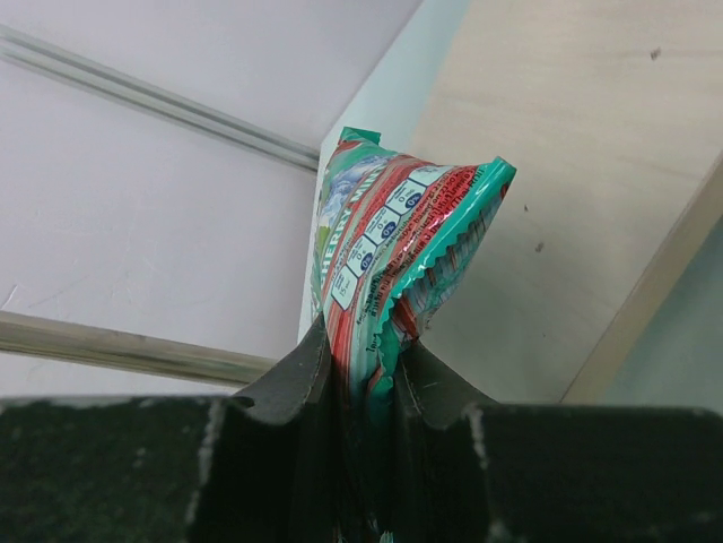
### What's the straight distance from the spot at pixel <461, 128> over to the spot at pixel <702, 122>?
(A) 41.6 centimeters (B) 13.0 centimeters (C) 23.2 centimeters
(B)

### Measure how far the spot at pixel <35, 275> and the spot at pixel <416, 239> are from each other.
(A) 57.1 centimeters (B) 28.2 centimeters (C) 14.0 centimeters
(A)

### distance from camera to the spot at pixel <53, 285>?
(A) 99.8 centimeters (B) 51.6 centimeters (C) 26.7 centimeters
(B)

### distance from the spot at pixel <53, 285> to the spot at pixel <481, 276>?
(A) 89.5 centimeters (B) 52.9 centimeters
(B)

